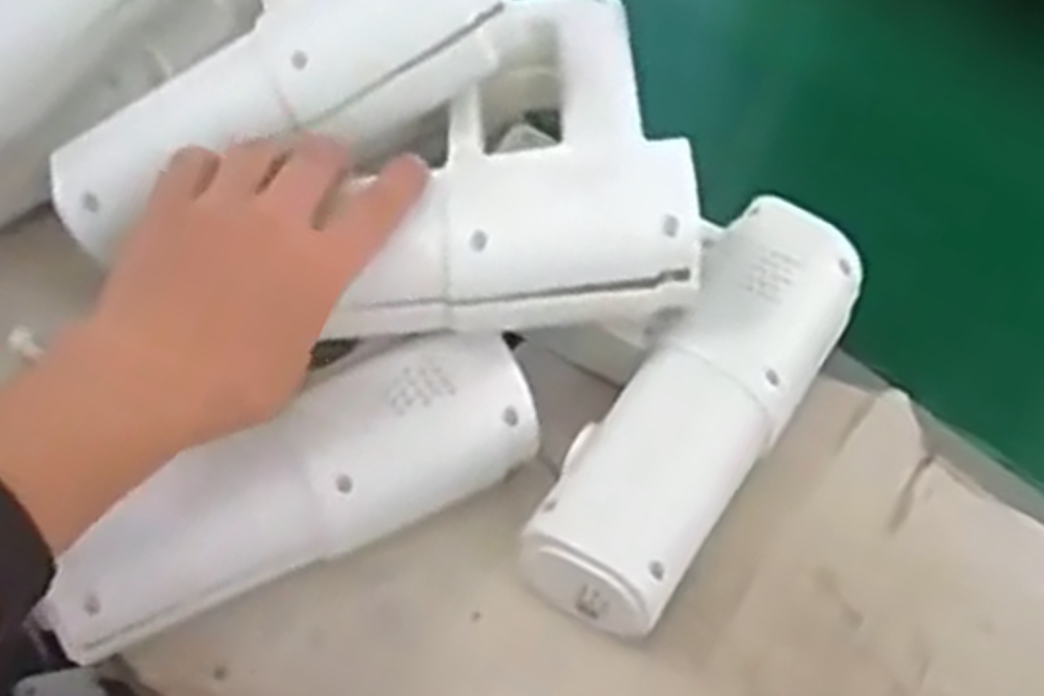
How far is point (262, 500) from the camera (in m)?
0.542
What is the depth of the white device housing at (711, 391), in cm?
60.0
